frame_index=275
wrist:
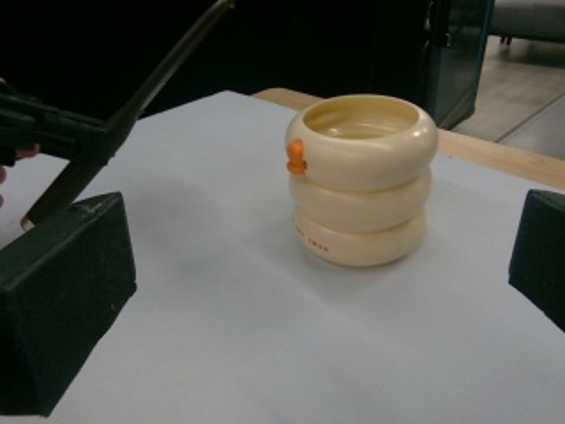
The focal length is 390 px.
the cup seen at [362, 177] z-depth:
229 millimetres
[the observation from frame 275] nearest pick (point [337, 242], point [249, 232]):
point [337, 242]
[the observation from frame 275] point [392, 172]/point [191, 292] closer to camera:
point [392, 172]
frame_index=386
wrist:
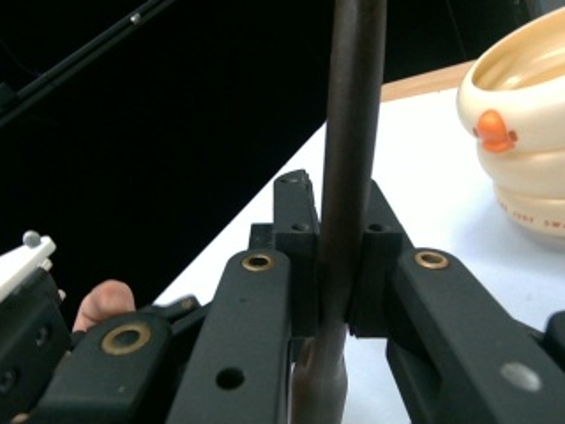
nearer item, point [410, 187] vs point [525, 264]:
point [525, 264]
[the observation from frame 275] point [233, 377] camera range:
219 millimetres
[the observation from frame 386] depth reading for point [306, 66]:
1355 millimetres
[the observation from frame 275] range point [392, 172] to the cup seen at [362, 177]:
19 millimetres
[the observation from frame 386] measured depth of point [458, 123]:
376 millimetres
